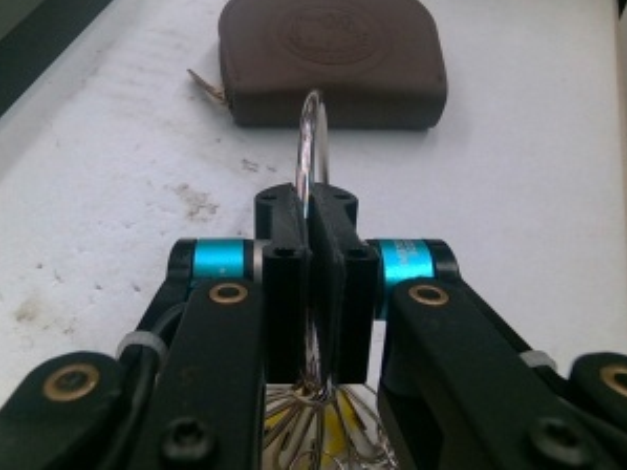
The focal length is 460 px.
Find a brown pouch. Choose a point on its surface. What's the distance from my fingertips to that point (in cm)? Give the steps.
Where the fingertips would meet: pixel (301, 248), depth ~ 11.4 cm
Brown pouch: pixel (334, 36), depth ~ 21.4 cm
Ahead = object depth - fingertip depth = 21.4 - 11.4 = 10.0 cm
Right of the fingertips ~ 2.4 cm
Down from the fingertips ~ -9.3 cm
Total distance = sqrt(ahead**2 + right**2 + down**2) = sqrt(10.0**2 + 2.4**2 + (-9.3)**2) = 13.9 cm
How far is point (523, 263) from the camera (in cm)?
18.5
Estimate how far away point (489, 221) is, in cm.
19.6
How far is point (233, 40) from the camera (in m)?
0.214
